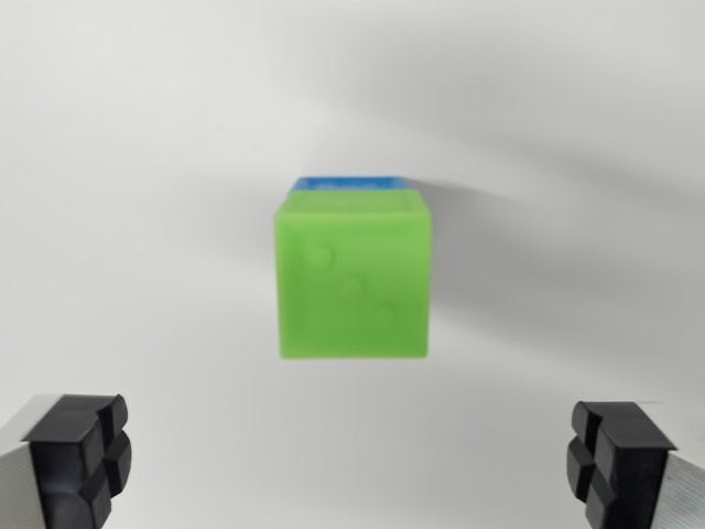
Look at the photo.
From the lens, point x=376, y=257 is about 190 mm away.
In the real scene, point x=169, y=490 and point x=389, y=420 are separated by 140 mm, point to point.
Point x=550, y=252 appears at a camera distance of 298 mm.
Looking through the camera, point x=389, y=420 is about 326 mm away.
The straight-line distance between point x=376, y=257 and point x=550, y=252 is 144 mm.
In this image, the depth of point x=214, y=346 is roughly 313 mm.
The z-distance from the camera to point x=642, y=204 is 291 mm.
